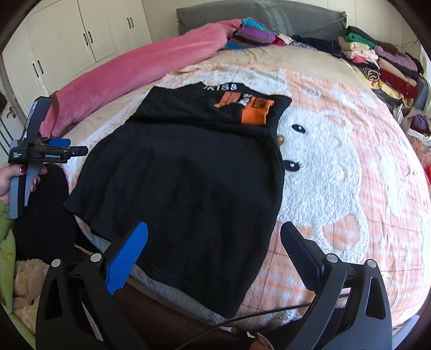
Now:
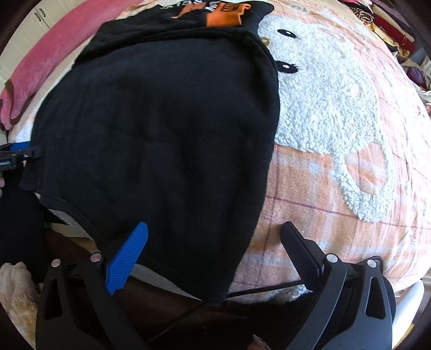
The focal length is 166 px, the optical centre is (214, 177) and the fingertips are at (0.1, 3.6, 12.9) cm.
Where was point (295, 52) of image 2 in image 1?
[301, 149]
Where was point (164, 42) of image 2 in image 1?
[209, 131]
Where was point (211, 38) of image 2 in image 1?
[244, 136]
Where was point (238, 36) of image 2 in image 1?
[263, 138]
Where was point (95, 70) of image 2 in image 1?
[153, 138]
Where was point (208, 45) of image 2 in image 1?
[242, 142]
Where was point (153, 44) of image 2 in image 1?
[201, 131]
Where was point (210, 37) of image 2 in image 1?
[243, 134]
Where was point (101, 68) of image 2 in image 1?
[158, 139]
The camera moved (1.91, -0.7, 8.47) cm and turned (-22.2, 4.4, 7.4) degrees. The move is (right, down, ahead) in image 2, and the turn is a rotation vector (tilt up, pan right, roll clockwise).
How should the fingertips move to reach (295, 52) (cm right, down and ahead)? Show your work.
Same point in image 1: (301, 149)
Lens distortion: too large to triangulate
Estimated depth: about 14.0 cm
Right of the camera: about 10.0 cm
Down from the camera: about -15.3 cm
Offset = (right, down, depth) - fingertips = (10.0, -15.3, 14.0) - (0.1, 3.6, 12.9) = (9.9, -18.9, 1.1) cm
Between the fingers? no
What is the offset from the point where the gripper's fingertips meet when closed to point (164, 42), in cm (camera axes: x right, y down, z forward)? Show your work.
Same point in image 1: (209, 131)
Lens distortion: too large to triangulate
Estimated depth: about 15.8 cm
Right of the camera: about -6.6 cm
Down from the camera: about -18.0 cm
Offset = (right, down, depth) - fingertips = (-6.6, -18.0, 15.8) - (0.1, 3.6, 12.9) = (-6.7, -21.6, 2.9) cm
Between the fingers? no
